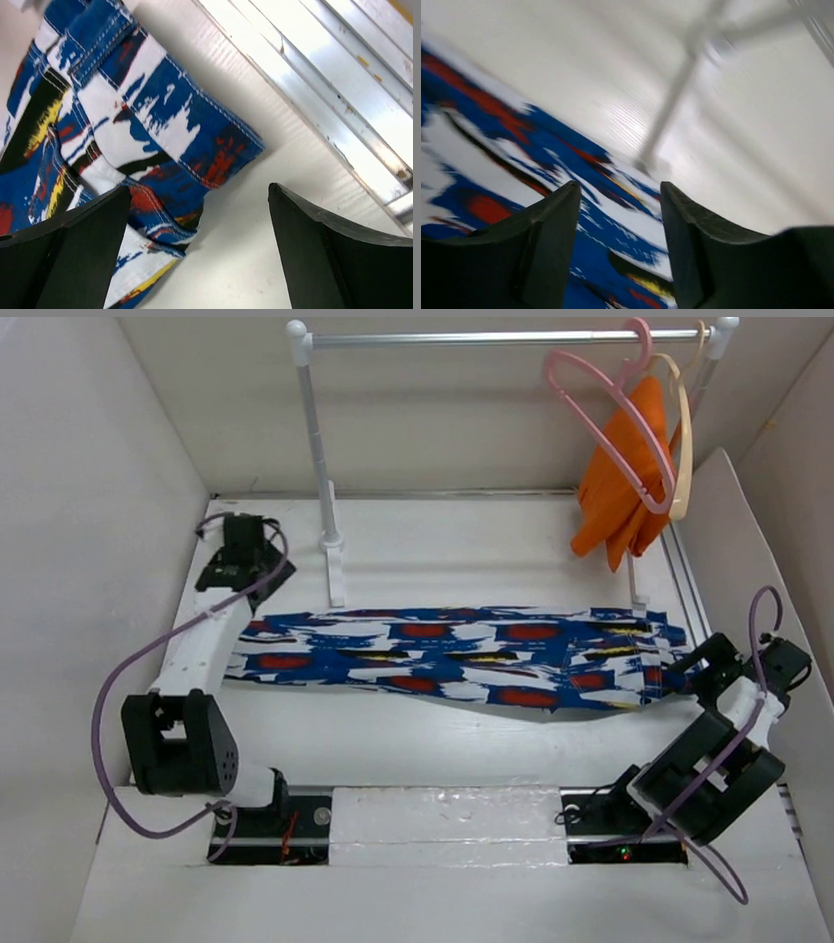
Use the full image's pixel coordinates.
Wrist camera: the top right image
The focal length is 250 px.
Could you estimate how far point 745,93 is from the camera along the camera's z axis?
36.0 cm

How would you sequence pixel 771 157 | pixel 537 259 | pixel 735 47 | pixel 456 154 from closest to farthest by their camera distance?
pixel 537 259 → pixel 456 154 → pixel 735 47 → pixel 771 157

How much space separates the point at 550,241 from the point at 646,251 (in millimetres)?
276

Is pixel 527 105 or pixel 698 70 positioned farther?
pixel 698 70

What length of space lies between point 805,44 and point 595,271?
457mm

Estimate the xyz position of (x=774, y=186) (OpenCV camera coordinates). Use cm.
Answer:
(23.3, 4.5, 40.3)

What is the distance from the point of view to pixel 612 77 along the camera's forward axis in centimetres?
29.1

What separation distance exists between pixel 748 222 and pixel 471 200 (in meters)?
0.38

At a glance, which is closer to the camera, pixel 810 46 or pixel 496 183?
pixel 496 183

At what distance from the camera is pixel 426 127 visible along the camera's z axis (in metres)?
0.24

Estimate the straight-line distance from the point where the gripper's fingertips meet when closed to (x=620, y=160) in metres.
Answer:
0.16

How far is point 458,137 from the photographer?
248mm

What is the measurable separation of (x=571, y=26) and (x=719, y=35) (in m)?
0.17

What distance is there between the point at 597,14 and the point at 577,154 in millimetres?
157

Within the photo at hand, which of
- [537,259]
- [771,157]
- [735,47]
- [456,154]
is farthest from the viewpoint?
[771,157]

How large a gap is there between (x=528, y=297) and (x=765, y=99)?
15.87 inches

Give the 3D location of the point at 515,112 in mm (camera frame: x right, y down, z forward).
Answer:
(-119, -48, 262)

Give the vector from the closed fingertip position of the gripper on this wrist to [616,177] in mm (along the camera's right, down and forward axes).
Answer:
(-9, 7, 157)

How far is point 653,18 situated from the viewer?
299 millimetres

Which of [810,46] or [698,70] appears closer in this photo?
[698,70]

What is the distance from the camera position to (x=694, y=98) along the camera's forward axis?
0.30 m

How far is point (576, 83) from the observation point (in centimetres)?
27.9

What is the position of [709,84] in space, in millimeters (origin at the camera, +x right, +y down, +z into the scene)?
(99, -92, 313)

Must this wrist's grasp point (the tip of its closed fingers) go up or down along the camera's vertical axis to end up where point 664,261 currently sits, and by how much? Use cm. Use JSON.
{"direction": "down", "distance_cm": 2.3}

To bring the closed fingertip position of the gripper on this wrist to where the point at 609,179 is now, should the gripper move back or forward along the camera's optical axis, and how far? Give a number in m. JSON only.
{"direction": "forward", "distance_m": 0.154}

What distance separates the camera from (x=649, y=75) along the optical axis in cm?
30.5

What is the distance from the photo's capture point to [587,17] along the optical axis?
0.897 feet
